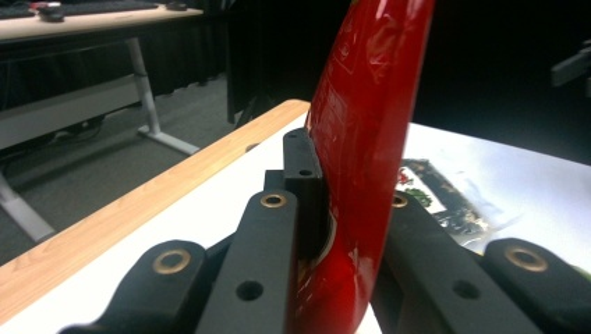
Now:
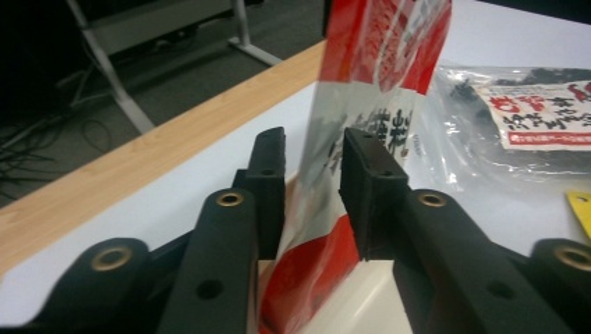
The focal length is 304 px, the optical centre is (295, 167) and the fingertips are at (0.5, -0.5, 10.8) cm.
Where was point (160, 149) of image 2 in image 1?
[48, 264]
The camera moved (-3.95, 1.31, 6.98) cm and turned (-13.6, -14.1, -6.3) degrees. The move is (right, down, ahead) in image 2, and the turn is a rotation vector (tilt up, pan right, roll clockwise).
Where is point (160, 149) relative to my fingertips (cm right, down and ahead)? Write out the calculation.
In image 1: (48, 264)
Lens distortion: small, but there's too little parallax to triangulate reliably
Depth by eye ≈ 32.8 cm
Right of the camera = (x - centre x) · depth / focal length = (160 - 295) · 32.8 / 304 = -14.6 cm
Down from the camera = (y - centre y) · depth / focal length = (149 - 167) · 32.8 / 304 = -1.9 cm
From the fingertips = (right, down, depth) - fingertips = (-14.6, -1.9, 32.8) - (0.5, -0.5, 10.8) = (-15.1, -1.4, 22.0) cm
Between the fingers? no
